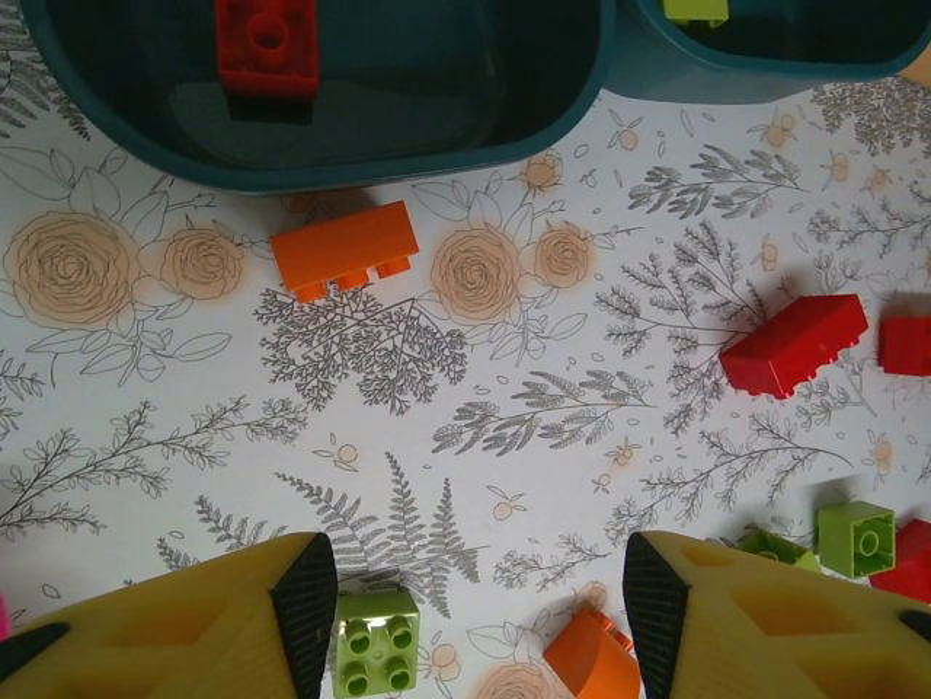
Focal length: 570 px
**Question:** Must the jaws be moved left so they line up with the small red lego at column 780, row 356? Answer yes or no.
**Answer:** No.

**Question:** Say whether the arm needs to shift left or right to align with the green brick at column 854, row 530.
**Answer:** Right.

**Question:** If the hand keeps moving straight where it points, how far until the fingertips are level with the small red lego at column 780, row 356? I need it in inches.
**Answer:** 6.4in.

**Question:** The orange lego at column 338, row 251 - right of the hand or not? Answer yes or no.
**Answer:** No.

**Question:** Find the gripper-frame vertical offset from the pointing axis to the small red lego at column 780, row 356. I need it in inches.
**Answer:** 1.7in down.

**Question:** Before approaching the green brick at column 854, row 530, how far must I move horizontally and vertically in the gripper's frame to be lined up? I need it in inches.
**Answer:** 7.9in right, then 5.7in down.

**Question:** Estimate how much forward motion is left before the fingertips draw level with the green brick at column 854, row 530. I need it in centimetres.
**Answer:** 15.7cm.

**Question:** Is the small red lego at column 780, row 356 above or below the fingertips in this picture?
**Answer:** Above.

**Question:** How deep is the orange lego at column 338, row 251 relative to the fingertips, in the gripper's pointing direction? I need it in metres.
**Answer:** 0.117m.

